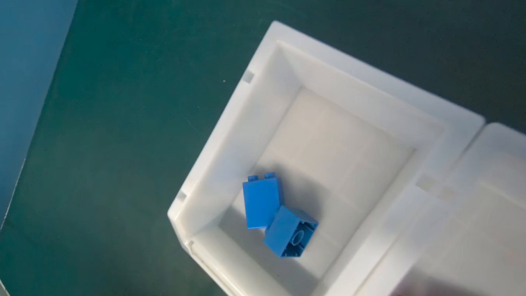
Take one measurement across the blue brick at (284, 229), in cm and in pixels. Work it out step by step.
Physical size: about 3.3 cm
Edge pixels: (272, 222), (307, 243)
Apparent size = sqrt((307 - 272)^2 + (243 - 222)^2) = 41 px
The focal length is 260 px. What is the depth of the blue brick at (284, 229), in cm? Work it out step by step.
Distance = focal length * physical size / apparent size = 260 * 3.3 / 41 = 20.9 cm
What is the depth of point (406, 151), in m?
0.194
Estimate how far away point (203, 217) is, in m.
0.218
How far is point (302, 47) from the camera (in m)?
0.155
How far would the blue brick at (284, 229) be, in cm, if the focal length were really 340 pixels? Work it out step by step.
Distance = focal length * physical size / apparent size = 340 * 3.3 / 41 = 27.4 cm
